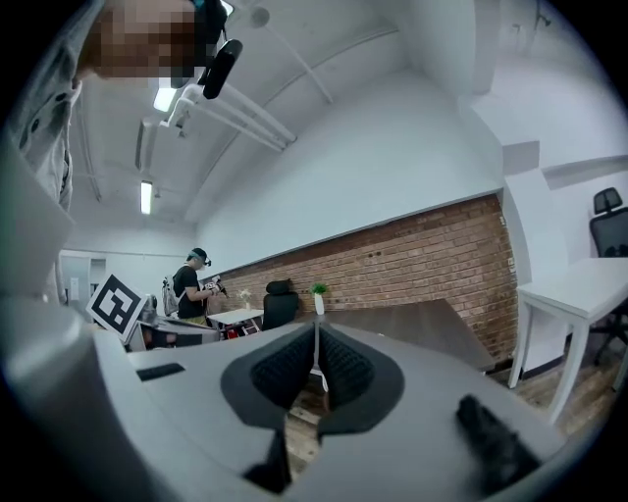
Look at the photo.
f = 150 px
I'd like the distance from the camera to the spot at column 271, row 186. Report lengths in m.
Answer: 1.82
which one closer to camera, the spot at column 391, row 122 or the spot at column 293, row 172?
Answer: spot at column 391, row 122
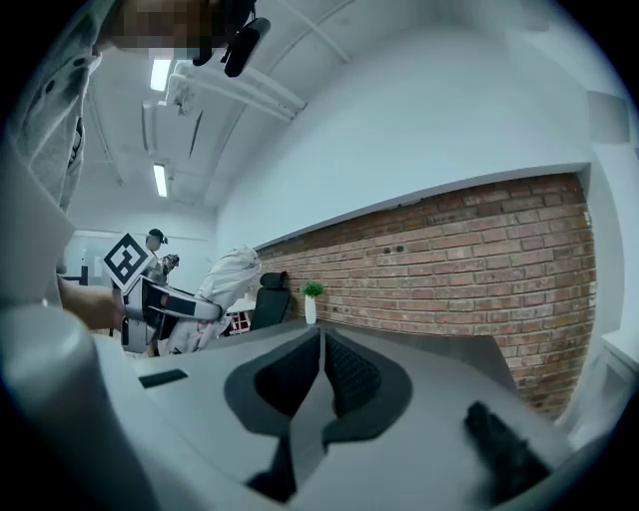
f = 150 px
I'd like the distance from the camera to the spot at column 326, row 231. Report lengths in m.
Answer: 1.11
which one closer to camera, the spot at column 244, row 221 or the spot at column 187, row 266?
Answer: spot at column 244, row 221
